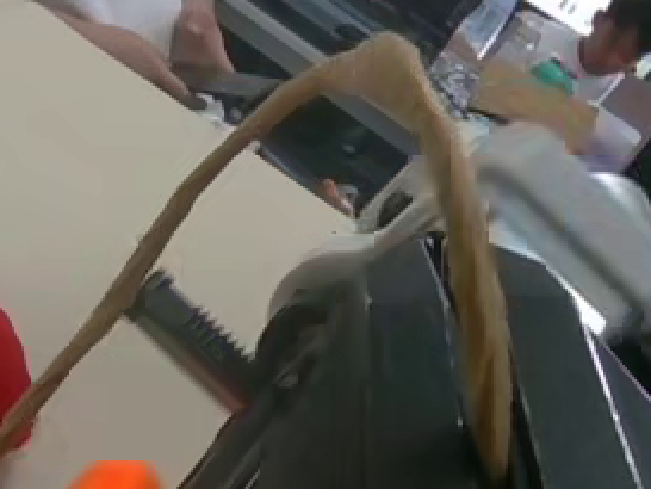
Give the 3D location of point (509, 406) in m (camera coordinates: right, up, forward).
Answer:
(0.013, -0.011, 0.066)

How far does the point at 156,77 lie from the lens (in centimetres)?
94.5

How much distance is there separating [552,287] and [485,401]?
1.5cm

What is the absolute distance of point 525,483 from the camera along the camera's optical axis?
6.2cm

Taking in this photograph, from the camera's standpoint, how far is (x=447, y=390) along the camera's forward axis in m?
0.066

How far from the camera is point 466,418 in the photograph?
6.5 cm

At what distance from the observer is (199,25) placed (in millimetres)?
1161

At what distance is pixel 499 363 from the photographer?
0.219 ft

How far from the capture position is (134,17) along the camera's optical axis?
1.072m

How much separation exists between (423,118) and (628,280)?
104 mm

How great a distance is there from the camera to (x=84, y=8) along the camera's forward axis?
3.308 feet

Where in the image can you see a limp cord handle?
(163,227)

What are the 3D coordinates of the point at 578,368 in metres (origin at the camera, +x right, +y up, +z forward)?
(0.018, -0.009, 0.069)
